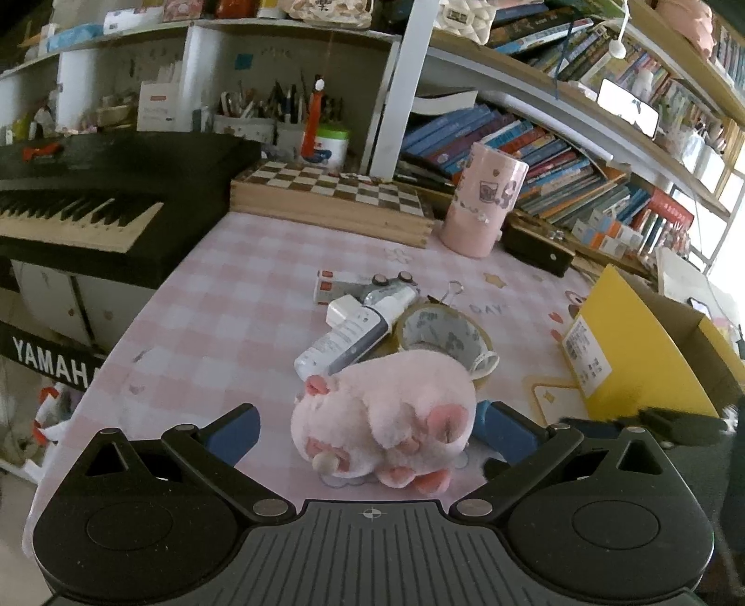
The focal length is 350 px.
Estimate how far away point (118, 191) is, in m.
0.386
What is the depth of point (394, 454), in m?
0.179
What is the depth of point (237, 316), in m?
0.294
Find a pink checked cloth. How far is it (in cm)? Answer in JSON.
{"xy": [218, 337], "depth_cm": 26.9}
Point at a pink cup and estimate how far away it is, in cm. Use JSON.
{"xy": [492, 177], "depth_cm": 43.7}
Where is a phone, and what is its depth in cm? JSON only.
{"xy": [614, 99], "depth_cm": 47.1}
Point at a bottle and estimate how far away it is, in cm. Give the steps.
Location: (342, 346)
Opposite edges: (346, 318), (370, 349)
Apparent size = √((370 - 346)² + (349 - 318)²) = 39 px
Real size ≈ 2.8 cm
Depth = focal length · real size / apparent size = 350 · 2.8 / 39 = 25.1 cm
